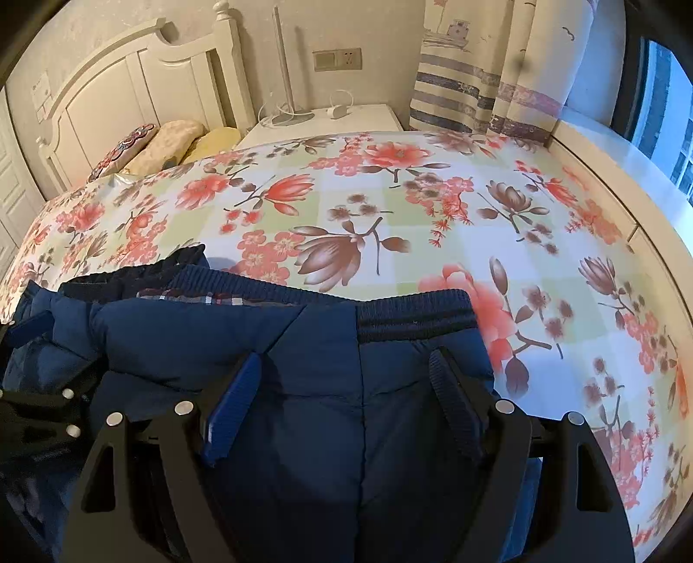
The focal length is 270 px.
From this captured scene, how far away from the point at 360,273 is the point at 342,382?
0.079m

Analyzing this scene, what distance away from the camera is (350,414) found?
0.353 ft

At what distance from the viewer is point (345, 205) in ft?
0.710

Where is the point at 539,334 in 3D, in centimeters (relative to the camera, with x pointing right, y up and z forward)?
(12.2, -3.0, 13.6)

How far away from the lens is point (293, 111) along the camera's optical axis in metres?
0.841

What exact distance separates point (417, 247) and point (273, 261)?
10.2cm

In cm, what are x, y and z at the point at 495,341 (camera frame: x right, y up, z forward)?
(8.7, -3.2, 13.8)

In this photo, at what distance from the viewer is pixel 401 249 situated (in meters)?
0.183

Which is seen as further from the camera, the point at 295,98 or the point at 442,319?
the point at 295,98

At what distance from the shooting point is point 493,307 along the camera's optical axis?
15.1cm

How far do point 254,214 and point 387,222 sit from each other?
4.60 inches

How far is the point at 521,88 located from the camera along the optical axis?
0.793ft

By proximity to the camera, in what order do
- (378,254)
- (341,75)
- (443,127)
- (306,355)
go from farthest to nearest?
(341,75), (443,127), (378,254), (306,355)

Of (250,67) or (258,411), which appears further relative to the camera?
(250,67)

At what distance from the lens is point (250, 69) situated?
2.349 feet

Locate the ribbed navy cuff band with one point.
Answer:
(415, 316)

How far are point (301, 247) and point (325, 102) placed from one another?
3.139ft

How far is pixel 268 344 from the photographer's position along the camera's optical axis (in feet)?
0.404
